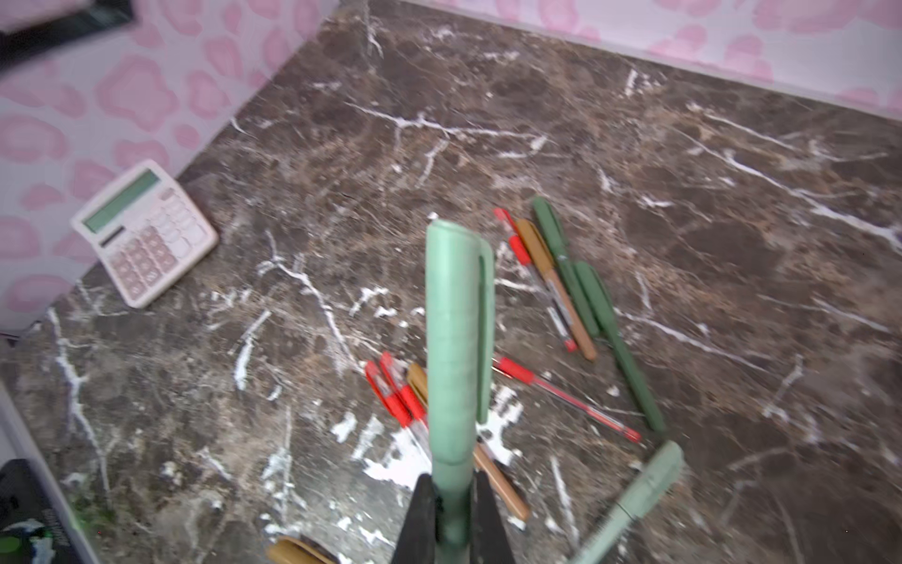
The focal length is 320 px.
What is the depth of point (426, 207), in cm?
35.3
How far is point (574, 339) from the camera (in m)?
0.274
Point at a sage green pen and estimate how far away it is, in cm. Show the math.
Location: (549, 224)
Edges: (537, 196), (597, 337)
Size in pixels = sqrt((597 - 537)**2 + (337 - 196)**2) = 153 px
Physical size ~ 13.9 cm
Distance from the camera = focal length * physical size / size in pixels = 320 * 13.9 / 153 = 29.1 cm
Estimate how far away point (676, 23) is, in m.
0.364
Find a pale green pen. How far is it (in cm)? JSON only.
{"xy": [458, 251], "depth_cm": 7.0}
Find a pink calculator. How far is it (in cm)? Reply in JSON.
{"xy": [142, 224], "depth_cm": 38.7}
